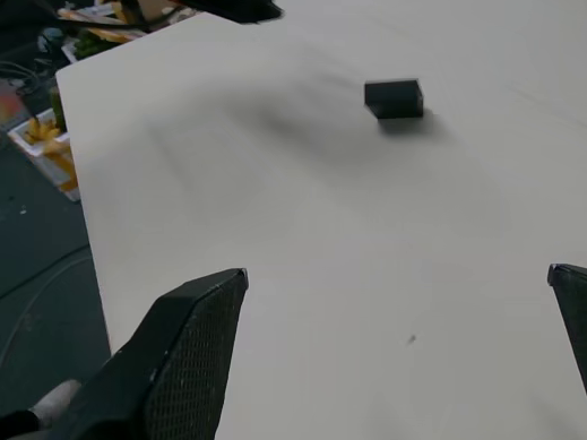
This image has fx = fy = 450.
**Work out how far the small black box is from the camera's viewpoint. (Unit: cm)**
Looks like 36.6 centimeters.

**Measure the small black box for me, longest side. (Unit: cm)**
About 4.6 centimeters.

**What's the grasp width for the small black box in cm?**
Around 3.1 centimeters across.

